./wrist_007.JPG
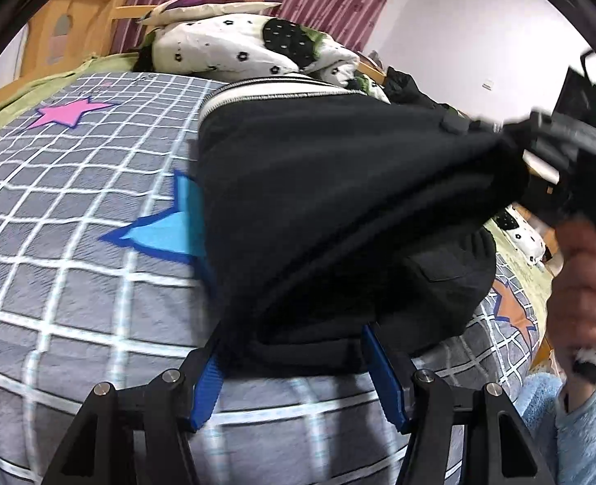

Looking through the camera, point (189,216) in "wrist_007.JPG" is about 6.5 in away.
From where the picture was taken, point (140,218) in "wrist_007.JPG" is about 5.6 in away.
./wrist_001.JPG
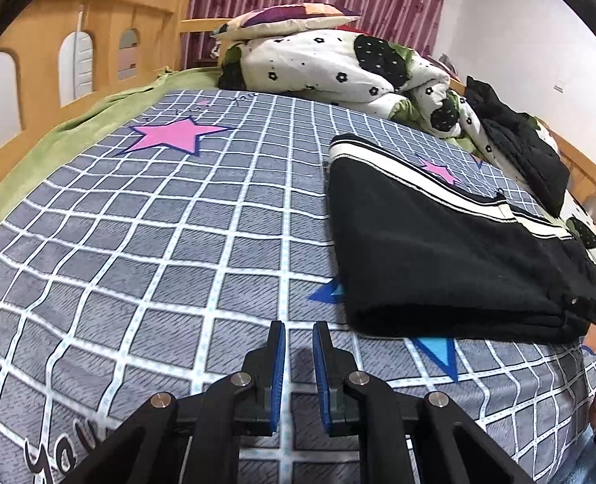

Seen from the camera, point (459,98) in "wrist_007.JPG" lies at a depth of 51.5 in.
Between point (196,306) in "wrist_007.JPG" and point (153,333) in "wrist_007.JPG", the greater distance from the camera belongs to point (196,306) in "wrist_007.JPG".
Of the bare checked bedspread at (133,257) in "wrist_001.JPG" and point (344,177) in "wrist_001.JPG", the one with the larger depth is point (344,177) in "wrist_001.JPG".
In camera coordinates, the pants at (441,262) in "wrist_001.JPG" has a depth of 6.5 in.
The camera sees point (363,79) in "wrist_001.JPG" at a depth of 20.8 in.
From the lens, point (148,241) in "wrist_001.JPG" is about 6.8 in away.
